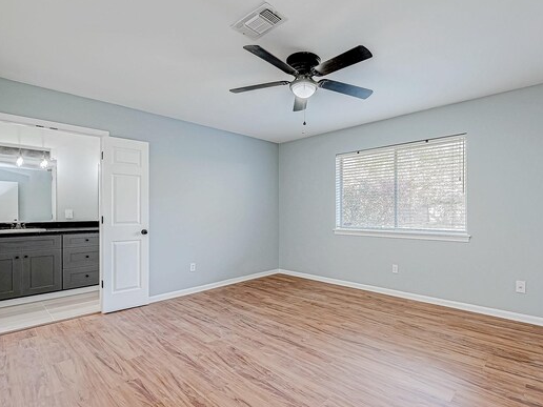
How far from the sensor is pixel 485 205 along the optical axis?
132 inches

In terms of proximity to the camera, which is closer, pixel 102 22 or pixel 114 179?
pixel 102 22

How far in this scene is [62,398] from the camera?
207cm

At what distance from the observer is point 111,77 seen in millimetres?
3161

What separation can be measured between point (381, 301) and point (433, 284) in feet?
2.33

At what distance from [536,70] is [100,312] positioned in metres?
5.44

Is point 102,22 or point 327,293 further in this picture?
point 327,293

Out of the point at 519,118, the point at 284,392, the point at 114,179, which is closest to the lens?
the point at 284,392

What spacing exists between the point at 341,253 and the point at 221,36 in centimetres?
362

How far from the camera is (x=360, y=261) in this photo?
15.0 ft

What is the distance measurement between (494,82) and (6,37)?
443cm

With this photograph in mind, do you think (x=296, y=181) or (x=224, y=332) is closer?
(x=224, y=332)

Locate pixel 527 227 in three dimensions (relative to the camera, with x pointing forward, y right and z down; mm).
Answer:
(3058, 2835, 268)

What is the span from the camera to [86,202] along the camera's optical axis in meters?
5.56

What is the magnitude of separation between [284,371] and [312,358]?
0.31 m

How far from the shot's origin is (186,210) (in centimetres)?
460

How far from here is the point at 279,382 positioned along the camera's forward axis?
214 cm

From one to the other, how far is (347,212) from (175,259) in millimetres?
2787

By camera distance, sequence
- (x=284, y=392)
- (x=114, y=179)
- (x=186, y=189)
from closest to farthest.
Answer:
1. (x=284, y=392)
2. (x=114, y=179)
3. (x=186, y=189)

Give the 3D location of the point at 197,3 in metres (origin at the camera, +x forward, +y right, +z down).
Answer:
(2.02, -0.47, -1.31)

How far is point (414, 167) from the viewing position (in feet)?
13.2

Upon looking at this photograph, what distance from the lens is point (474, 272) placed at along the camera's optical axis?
11.2 ft

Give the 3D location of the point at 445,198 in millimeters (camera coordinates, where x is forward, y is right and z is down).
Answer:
(3725, 2293, -68)
